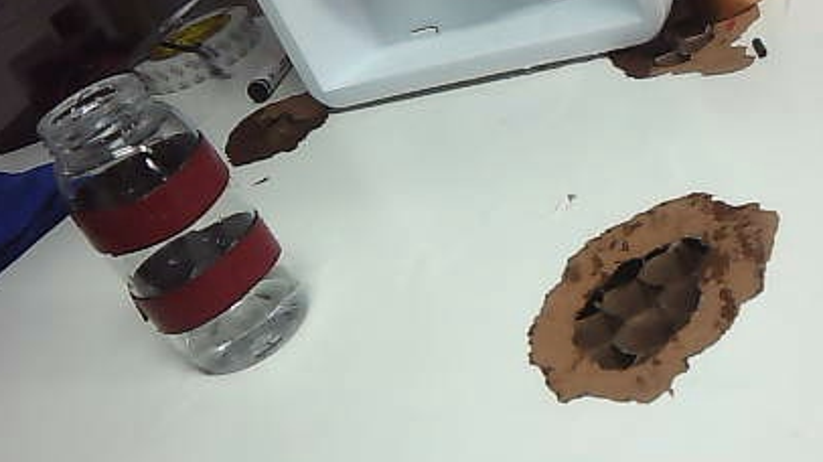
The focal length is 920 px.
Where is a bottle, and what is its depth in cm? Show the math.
Position in the image: (144, 183)
Edges: (79, 93), (266, 353)
Size in pixels = √((266 - 79)² + (353 - 93)²) = 320 px
True size ≈ 13.4 cm
Depth = focal length × true size / size in pixels = 920 × 13.4 / 320 = 38.5 cm
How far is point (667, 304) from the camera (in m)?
0.351
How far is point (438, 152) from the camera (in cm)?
53.0
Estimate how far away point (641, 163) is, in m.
0.441
